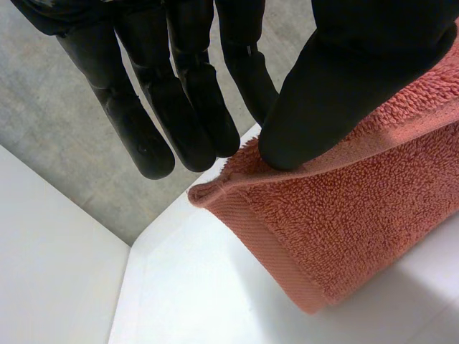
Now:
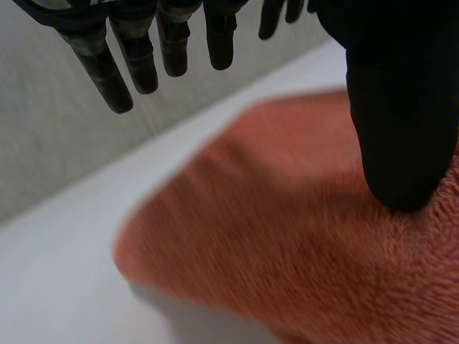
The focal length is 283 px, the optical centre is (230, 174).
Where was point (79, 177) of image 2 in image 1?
[244, 130]
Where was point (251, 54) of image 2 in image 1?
out of view
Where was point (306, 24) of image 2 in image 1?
out of view
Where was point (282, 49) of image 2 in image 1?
out of view
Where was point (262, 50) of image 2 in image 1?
out of view
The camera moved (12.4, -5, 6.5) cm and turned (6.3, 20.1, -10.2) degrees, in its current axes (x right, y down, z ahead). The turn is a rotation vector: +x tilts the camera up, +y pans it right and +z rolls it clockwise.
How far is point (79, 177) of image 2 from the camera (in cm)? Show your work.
Same point in image 1: (244, 130)
Lens distortion: small
Corrected for the turn = (244, 130) rotated by (-6.3, -20.1, 10.2) degrees = (148, 155)
Disparity in x = 148 - 79 = 69 px
Pixels from centre = 148 - 230 = -82 px
Depth = (focal length * move right - pixels from centre * move ahead) / disparity = (283 * 12.4 - (-82) * 6.5) / 69 = (3509.2 - (-533)) / 69 = 4042.2 / 69 = 58.6 cm
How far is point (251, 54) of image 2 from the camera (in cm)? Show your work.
Same point in image 1: out of view, so can't triangulate
Depth by eye: about 70.7 cm
